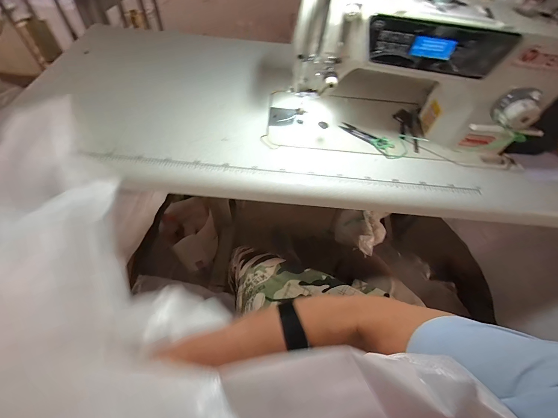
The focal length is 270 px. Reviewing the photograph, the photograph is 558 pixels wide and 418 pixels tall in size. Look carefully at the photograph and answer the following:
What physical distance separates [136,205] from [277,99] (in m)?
0.427

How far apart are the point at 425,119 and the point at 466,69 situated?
0.394ft

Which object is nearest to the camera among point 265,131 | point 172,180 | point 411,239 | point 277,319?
point 277,319

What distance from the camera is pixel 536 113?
0.385 meters

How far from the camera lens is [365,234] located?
0.607 m

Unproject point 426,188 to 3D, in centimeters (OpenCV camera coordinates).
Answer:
(25.1, -3.5, 45.5)

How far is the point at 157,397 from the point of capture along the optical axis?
0.165m

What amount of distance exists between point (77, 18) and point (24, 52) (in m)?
0.517

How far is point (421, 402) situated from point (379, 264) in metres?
0.550

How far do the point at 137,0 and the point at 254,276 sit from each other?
5.780 feet

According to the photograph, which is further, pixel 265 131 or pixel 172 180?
pixel 265 131

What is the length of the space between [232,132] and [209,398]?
43.5 centimetres

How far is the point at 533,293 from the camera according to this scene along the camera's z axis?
606 mm

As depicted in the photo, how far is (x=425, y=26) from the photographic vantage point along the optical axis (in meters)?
0.352

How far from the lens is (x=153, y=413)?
6.16 inches

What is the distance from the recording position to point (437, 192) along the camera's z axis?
45.4 cm

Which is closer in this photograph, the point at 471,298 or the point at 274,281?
the point at 274,281

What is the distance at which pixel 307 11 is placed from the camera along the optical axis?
0.366 meters

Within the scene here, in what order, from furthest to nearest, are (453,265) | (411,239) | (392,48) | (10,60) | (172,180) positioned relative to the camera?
(10,60) → (411,239) → (453,265) → (172,180) → (392,48)

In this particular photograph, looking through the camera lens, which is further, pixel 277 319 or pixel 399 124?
pixel 399 124

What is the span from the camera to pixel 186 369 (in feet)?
0.606

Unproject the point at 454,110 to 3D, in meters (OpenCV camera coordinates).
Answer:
(0.292, -0.165, 0.447)

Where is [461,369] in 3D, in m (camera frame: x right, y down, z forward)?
(0.130, 0.114, 0.191)
